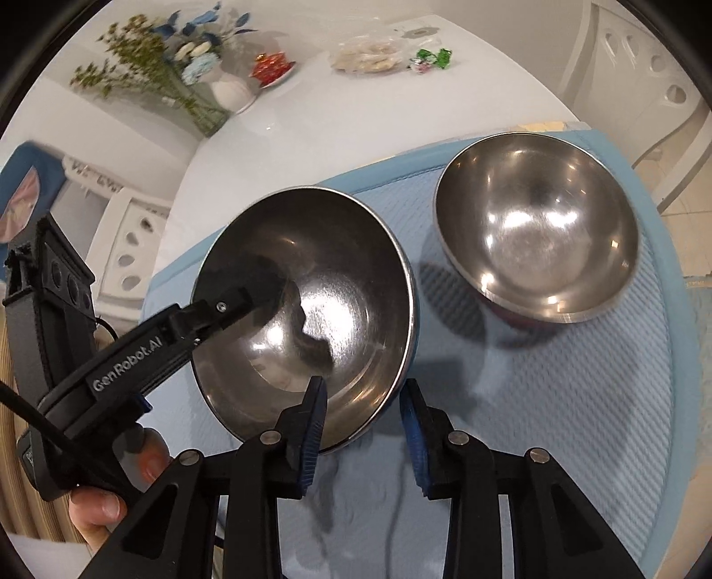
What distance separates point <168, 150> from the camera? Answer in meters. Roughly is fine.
0.53 meters
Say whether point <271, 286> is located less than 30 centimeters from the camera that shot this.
Yes
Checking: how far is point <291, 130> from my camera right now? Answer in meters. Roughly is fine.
0.36 meters
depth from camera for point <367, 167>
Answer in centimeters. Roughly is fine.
24 centimeters
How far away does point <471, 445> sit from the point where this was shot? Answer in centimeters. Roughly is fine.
7 centimeters
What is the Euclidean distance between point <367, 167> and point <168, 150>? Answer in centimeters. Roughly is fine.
69 centimeters
